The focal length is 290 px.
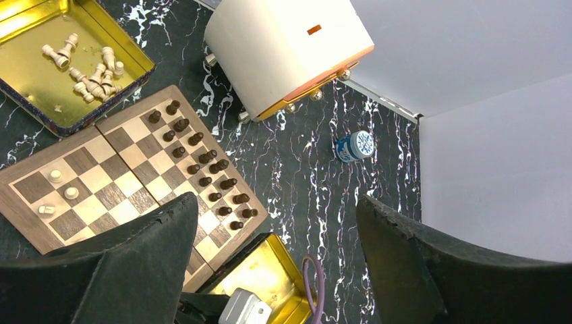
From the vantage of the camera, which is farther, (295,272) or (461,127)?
(461,127)

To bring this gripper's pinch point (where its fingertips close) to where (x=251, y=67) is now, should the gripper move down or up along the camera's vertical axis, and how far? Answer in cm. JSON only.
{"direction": "up", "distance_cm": 16.4}

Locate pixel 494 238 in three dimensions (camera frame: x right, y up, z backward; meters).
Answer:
(0.551, -0.190, -0.742)

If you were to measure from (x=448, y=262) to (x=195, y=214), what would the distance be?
0.112 m

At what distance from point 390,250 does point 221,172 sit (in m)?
0.434

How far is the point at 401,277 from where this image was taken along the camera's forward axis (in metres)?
0.095

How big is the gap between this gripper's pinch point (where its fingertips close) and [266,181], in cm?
44.4

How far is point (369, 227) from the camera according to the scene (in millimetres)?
126

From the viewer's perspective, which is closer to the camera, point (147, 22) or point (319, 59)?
point (319, 59)

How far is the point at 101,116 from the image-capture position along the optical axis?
438mm

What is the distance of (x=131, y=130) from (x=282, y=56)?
254 mm

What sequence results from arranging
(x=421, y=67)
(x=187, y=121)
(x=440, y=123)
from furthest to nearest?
(x=440, y=123) > (x=421, y=67) > (x=187, y=121)

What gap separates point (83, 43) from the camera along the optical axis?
1.461ft

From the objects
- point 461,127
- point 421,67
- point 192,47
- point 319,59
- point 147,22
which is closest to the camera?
point 319,59

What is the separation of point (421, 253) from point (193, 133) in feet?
1.523

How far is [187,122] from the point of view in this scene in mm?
460

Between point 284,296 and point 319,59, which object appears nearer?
point 319,59

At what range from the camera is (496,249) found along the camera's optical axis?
2.400ft

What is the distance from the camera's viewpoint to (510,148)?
2.512ft

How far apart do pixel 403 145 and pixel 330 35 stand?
59.4cm

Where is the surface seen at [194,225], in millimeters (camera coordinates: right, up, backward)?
(-43, -30, -145)

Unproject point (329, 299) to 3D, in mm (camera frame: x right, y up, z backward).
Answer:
(105, -290, -626)

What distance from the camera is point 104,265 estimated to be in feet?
0.229

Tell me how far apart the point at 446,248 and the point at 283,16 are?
1.275ft

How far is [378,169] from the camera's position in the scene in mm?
808

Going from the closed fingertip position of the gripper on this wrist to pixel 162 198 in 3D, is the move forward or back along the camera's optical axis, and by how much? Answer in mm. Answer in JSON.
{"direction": "forward", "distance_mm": 300}

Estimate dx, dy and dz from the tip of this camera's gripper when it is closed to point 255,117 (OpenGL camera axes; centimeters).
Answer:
(-3.9, 9.8, -34.3)
